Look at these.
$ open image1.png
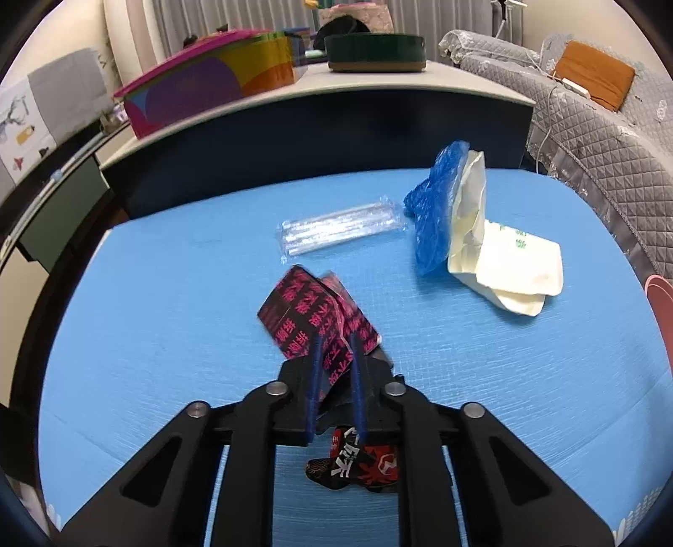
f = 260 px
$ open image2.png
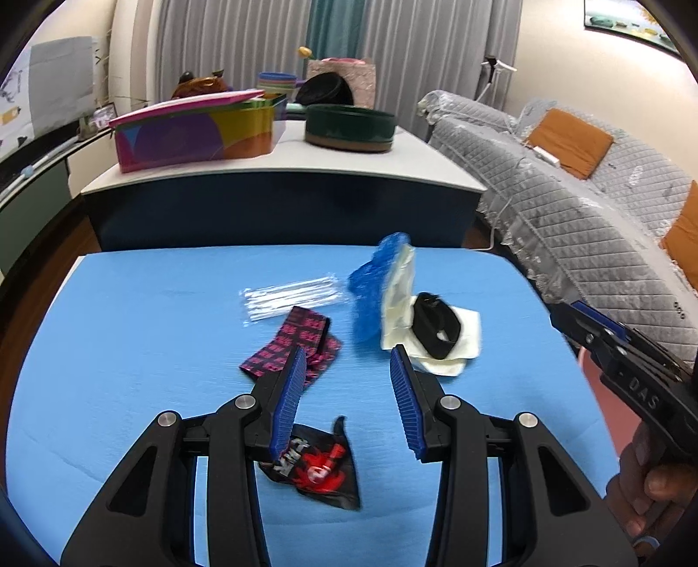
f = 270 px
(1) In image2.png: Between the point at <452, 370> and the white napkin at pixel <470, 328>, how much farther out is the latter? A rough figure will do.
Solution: 37 millimeters
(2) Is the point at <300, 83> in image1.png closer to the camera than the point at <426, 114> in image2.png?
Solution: yes
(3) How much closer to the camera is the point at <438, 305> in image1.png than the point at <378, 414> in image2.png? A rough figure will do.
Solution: 29 millimeters
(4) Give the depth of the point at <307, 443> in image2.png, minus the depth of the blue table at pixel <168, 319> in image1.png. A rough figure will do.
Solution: -32 millimeters
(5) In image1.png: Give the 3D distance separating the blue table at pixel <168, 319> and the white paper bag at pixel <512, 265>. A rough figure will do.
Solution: 280 millimeters
